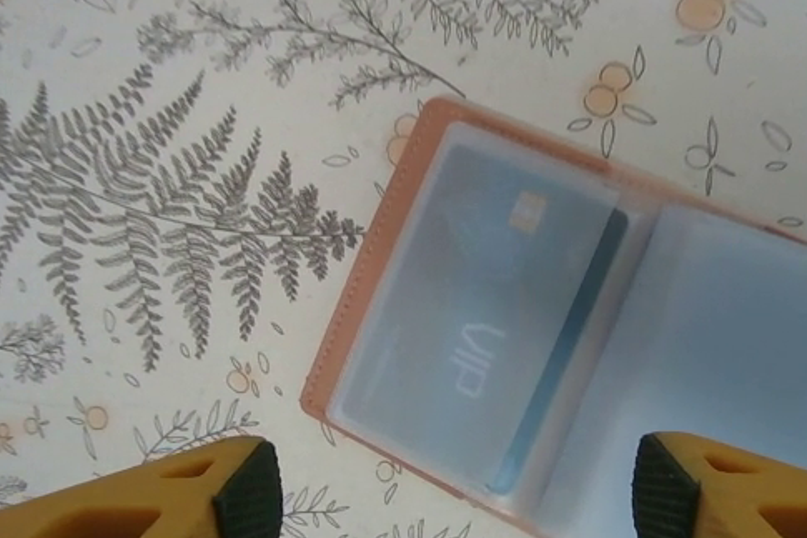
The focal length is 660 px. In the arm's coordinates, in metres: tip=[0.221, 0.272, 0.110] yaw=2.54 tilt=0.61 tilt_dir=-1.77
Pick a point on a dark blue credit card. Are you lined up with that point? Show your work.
Dark blue credit card: pixel (486, 303)
Where the gripper would land if lowered straight down: (545, 382)
Offset right in the image ≈ -0.016 m
Offset up in the image ≈ 0.022 m
Image right, in the arm's axes = (cos(yaw), sin(yaw)) = (cos(2.54), sin(2.54)) = (-0.824, 0.566)
Image up, in the arm's axes = (-sin(yaw), cos(yaw)) = (-0.566, -0.824)
Move = offset right × image right + offset up × image up = -0.016 × (-0.824, 0.566) + 0.022 × (-0.566, -0.824) = (0.001, -0.027) m
Goal = tip + move = (0.221, 0.272) + (0.001, -0.027) = (0.222, 0.245) m
Distance to move = √(0.001² + (-0.027)²) = 0.027 m
Lined up (within 0.02 m)? 0.027 ≥ 0.02, so no
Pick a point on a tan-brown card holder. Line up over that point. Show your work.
Tan-brown card holder: pixel (418, 147)
Where the gripper would land if lowered straight down: (545, 382)
Offset right in the image ≈ -0.037 m
Offset up in the image ≈ 0.068 m
Image right, in the arm's axes = (cos(yaw), sin(yaw)) = (cos(2.54), sin(2.54)) = (-0.824, 0.566)
Image up, in the arm's axes = (-sin(yaw), cos(yaw)) = (-0.566, -0.824)
Move = offset right × image right + offset up × image up = -0.037 × (-0.824, 0.566) + 0.068 × (-0.566, -0.824) = (-0.008, -0.077) m
Goal = tip + move = (0.221, 0.272) + (-0.008, -0.077) = (0.213, 0.195) m
Distance to move = √((-0.008)² + (-0.077)²) = 0.077 m
Lined up before the move (within 0.02 m)? 0.077 ≥ 0.02, so no
